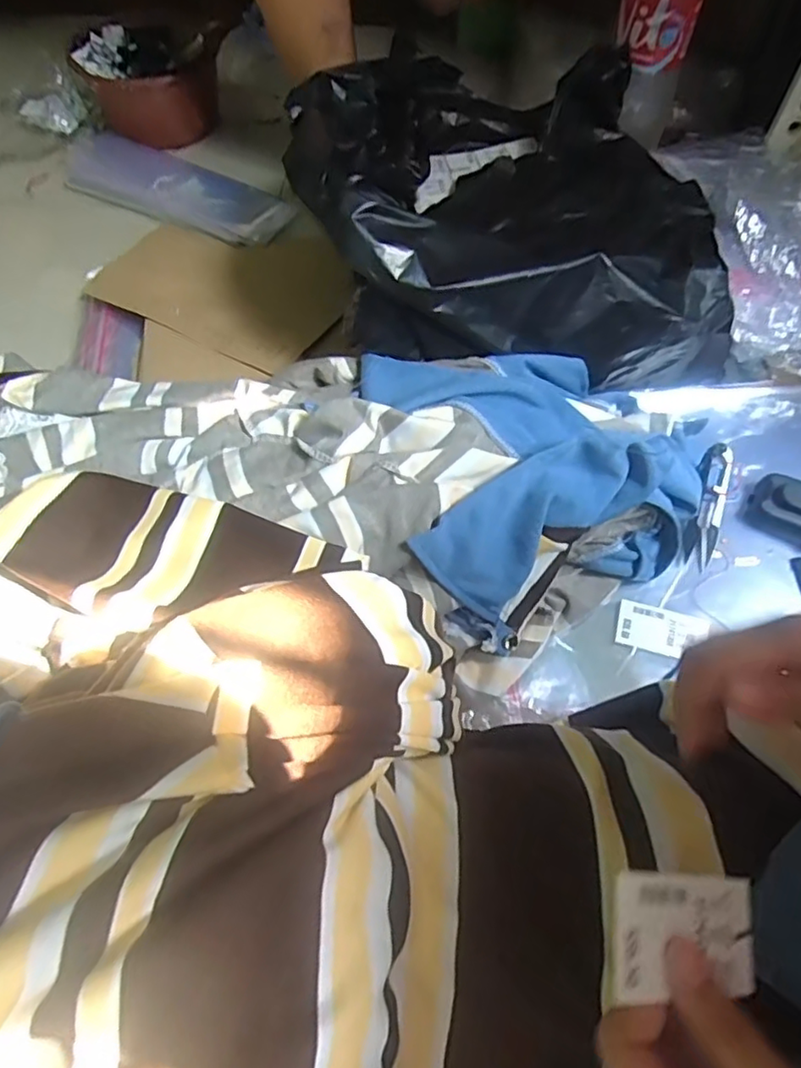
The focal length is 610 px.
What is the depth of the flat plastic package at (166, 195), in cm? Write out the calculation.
Edge pixels: (68, 150), (283, 229)
Physical span: about 27.3 cm
Span in the image = sqrt((283 - 68)^2 + (229 - 150)^2) = 229 px
Depth = focal length * physical span / span in the image = 610 * 27.3 / 229 = 72.7 cm
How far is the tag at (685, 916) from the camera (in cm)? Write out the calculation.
Edge pixels: (611, 939), (752, 939)
Physical span: about 4.7 cm
Span in the image = 752 - 611 = 141 px
Depth = focal length * physical span / span in the image = 610 * 4.7 / 141 = 20.3 cm
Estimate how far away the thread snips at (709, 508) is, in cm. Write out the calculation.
Edge pixels: (724, 443), (697, 570)
Physical span: about 11.0 cm
Span in the image = sqrt((724 - 697)^2 + (570 - 443)^2) = 130 px
Depth = focal length * physical span / span in the image = 610 * 11.0 / 130 = 51.6 cm
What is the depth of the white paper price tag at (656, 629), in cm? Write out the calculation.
Edge pixels: (617, 614), (707, 637)
Physical span: about 7.0 cm
Span in the image = sqrt((707 - 617)^2 + (637 - 614)^2) = 93 px
Depth = focal length * physical span / span in the image = 610 * 7.0 / 93 = 45.9 cm
